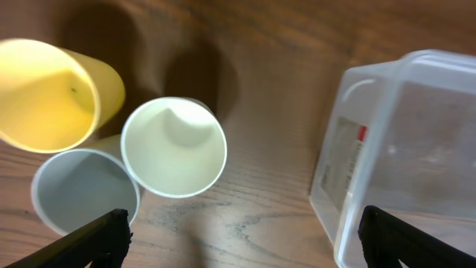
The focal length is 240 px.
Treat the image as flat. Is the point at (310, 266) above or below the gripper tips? Below.
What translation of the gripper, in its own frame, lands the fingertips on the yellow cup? 16.2 centimeters left, 1.0 centimeters up, 14.4 centimeters forward.
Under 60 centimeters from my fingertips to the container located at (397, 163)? Yes.
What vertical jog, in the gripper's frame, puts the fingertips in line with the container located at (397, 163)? 8.8 centimeters down.
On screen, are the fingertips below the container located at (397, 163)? Yes.
